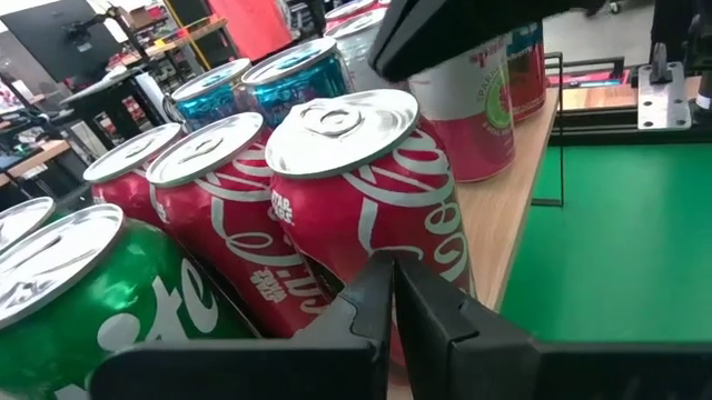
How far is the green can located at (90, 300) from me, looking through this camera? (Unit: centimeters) about 10.1 cm
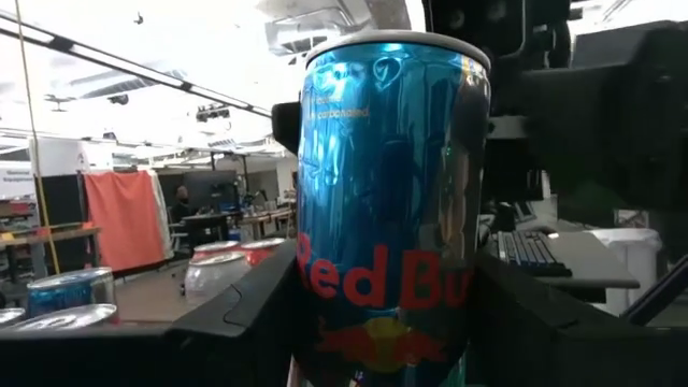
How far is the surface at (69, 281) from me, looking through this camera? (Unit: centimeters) about 25.4 cm
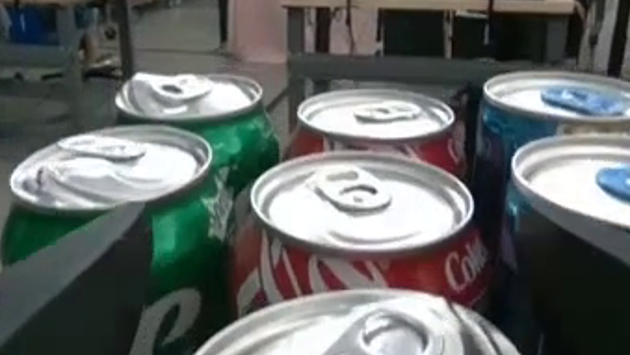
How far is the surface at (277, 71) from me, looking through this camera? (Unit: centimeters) about 427.7 cm
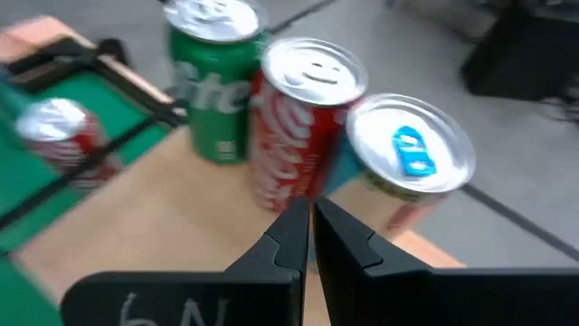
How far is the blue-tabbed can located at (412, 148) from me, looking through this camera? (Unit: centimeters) about 11.9 cm
